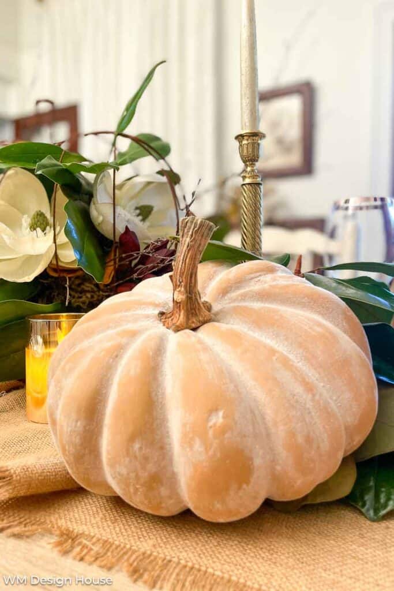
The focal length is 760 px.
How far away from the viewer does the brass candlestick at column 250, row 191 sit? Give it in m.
I'd estimate 0.773m.

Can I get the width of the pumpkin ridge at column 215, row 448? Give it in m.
I'd say 0.062m.

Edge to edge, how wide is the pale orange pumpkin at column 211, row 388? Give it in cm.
Best guess: 24.2cm.

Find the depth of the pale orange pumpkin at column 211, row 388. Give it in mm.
It's roughly 542mm from the lens.

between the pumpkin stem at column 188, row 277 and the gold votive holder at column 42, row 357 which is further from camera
The gold votive holder is deeper.

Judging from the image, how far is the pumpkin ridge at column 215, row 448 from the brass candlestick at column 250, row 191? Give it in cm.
I'd say 32.3cm.

